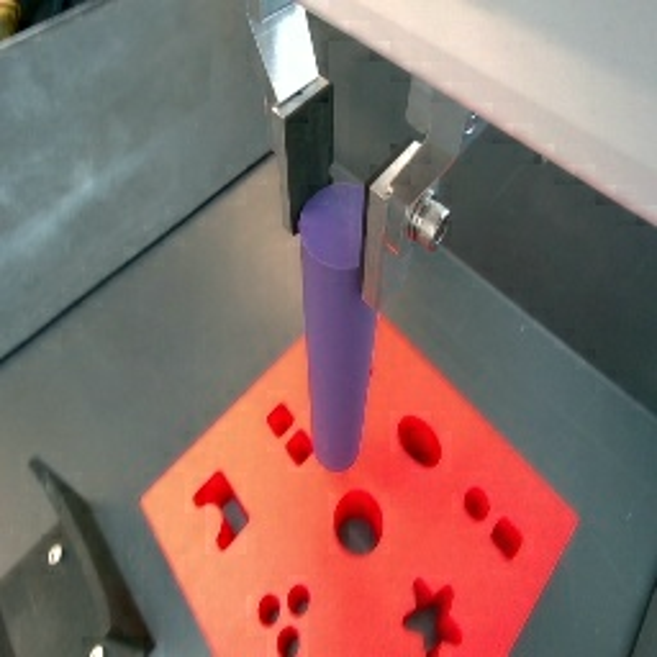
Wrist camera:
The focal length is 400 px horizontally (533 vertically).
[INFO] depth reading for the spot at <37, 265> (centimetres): 43.2
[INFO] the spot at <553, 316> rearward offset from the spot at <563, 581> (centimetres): 9.3
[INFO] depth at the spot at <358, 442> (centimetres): 24.6
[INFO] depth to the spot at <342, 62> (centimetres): 46.9
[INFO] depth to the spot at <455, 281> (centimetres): 44.6
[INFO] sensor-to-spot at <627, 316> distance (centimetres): 35.0
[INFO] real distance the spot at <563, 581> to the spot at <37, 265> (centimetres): 54.9
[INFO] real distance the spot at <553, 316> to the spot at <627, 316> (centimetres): 6.3
